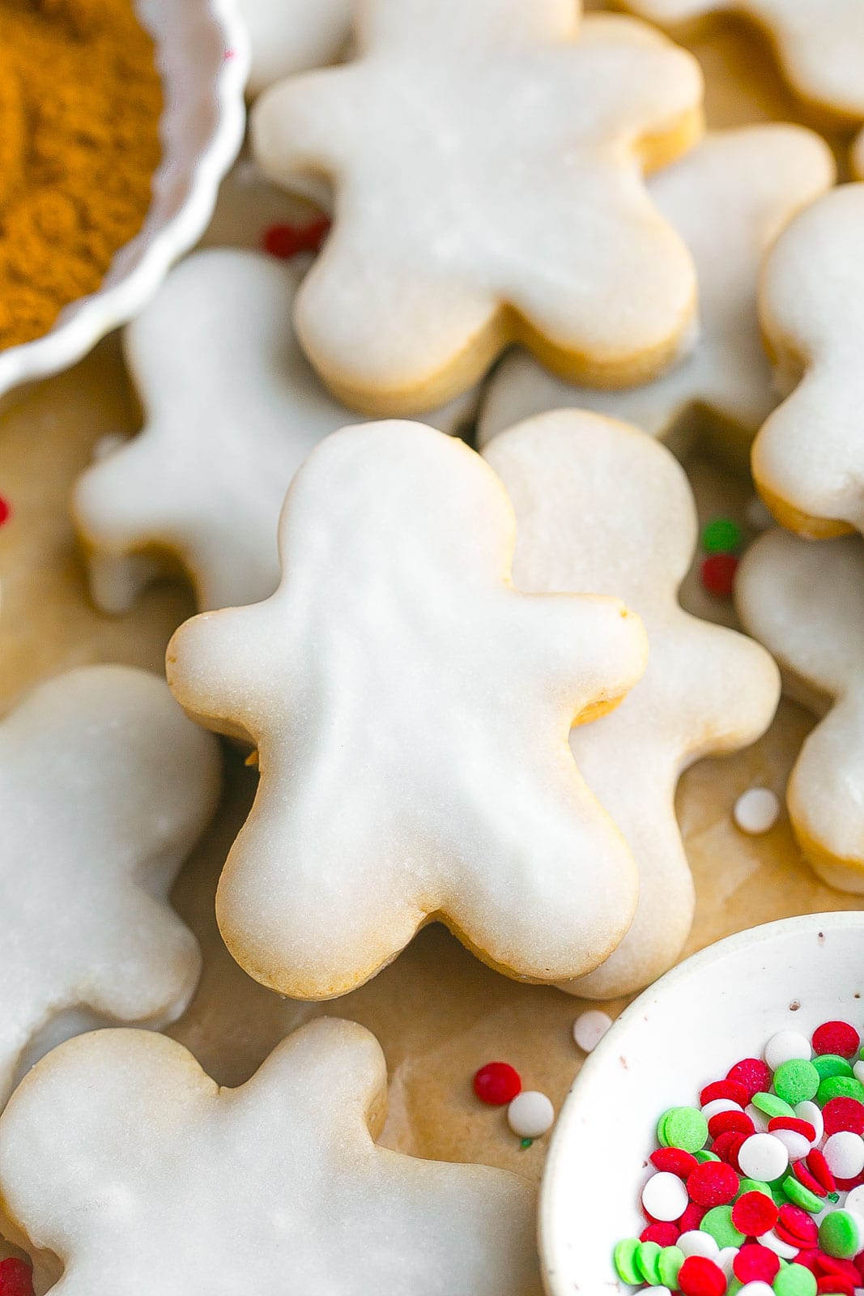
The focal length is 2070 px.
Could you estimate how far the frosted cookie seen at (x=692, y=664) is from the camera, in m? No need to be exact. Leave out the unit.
0.27

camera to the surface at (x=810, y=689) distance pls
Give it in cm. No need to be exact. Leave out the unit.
28

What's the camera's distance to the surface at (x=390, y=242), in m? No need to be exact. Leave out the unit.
0.28

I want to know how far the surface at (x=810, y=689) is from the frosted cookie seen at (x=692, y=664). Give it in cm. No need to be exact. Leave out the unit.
2

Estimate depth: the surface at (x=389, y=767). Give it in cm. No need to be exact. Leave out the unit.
25

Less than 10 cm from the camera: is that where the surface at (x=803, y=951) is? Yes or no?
No

